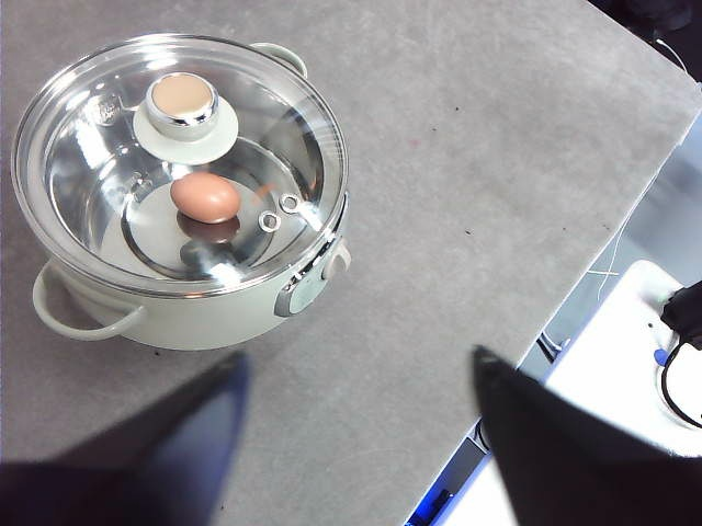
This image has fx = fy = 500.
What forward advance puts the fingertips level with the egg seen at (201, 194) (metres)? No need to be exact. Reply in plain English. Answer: Along the gripper's pointing direction, the egg seen at (201, 194) lies ahead of the fingertips by 0.30 m.
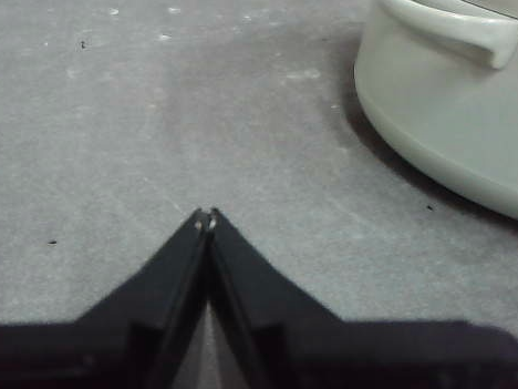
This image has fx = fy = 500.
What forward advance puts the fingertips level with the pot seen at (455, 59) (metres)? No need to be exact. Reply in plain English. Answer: Along the gripper's pointing direction, the pot seen at (455, 59) lies ahead of the fingertips by 0.14 m.
